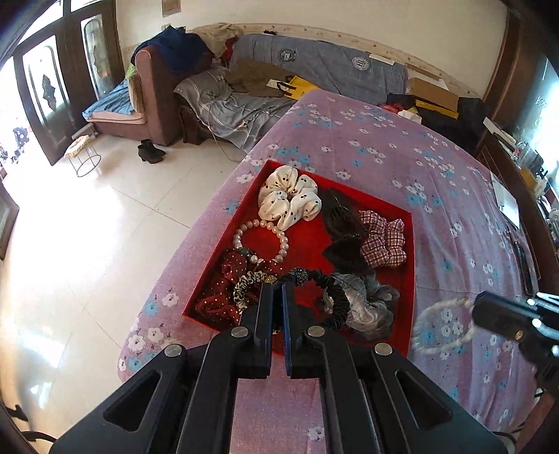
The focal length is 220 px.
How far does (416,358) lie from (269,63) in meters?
1.891

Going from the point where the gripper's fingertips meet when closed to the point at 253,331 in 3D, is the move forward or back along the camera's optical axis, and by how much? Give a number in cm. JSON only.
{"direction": "back", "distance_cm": 5.0}

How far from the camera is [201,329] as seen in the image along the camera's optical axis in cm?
20.2

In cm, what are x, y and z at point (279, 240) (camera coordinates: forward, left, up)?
(26.6, -0.2, -0.8)

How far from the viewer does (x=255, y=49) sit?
128.7cm

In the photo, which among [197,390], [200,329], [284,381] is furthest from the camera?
[200,329]

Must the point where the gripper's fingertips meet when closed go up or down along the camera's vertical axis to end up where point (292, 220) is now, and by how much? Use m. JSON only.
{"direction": "up", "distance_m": 0.050}

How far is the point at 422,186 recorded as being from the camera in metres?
0.378

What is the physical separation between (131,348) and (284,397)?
0.578 feet

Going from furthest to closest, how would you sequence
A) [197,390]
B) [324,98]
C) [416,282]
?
[324,98]
[416,282]
[197,390]

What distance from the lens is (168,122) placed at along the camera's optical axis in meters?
1.409

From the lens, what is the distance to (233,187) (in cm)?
31.7

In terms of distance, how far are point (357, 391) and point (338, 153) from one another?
0.421 metres

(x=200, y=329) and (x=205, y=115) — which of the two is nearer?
(x=200, y=329)

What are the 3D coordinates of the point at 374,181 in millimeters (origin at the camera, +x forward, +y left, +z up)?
(364, -179, 97)

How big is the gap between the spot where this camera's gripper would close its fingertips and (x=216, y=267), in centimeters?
11.1

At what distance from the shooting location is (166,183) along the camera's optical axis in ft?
4.482

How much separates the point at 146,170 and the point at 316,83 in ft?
4.837

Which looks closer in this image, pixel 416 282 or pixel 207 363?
pixel 207 363

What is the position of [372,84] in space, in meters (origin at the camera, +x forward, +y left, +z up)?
(1.177, -0.686, 1.080)

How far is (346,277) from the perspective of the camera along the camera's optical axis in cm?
18.5

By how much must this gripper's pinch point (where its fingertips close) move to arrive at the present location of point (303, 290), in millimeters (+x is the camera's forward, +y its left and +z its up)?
(102, -29, -28)

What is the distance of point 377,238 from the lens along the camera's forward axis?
0.251m

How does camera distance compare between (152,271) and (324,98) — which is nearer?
(324,98)

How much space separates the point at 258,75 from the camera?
4.339 ft

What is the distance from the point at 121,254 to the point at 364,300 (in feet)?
4.419

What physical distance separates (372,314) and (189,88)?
168.3cm
